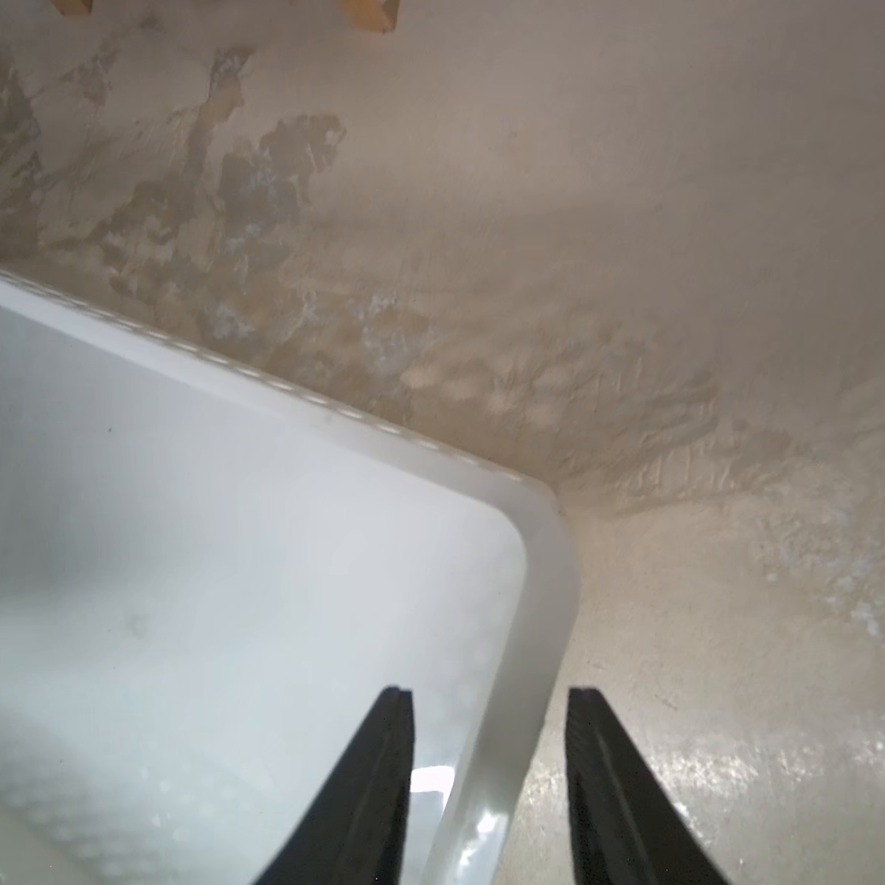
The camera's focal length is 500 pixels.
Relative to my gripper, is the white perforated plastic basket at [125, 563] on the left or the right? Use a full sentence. With the gripper as reference, the white perforated plastic basket at [125, 563] sits to the left.
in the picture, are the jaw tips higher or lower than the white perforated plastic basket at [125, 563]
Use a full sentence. In the picture, the jaw tips appear lower than the white perforated plastic basket at [125, 563].
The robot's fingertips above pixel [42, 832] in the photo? Yes.
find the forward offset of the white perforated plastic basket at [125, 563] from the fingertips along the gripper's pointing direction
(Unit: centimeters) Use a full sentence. The remaining forward travel before the fingers are even with the white perforated plastic basket at [125, 563] is 11.4 centimeters.
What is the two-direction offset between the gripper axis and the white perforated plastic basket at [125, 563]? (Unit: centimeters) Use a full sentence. The sideways and vertical offset from the gripper's axis to the white perforated plastic basket at [125, 563] is 16.6 centimeters left and 6.0 centimeters down.
